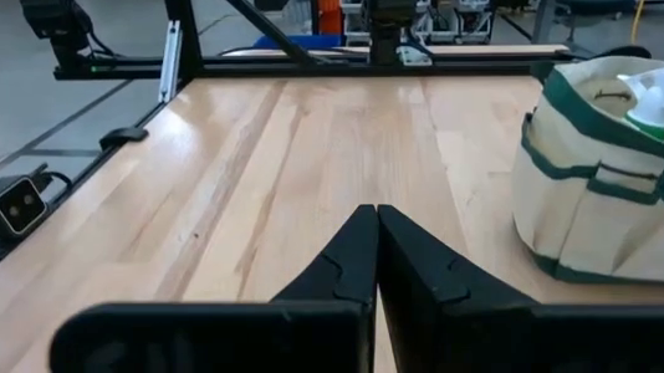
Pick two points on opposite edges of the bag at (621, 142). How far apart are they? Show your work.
True span ≈ 18.5 cm
Endpoints: (621, 57), (621, 280)
Span in pixels = 280 − 57 = 223 px
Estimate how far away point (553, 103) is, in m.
0.293
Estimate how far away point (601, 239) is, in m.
0.286
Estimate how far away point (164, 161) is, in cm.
50.6
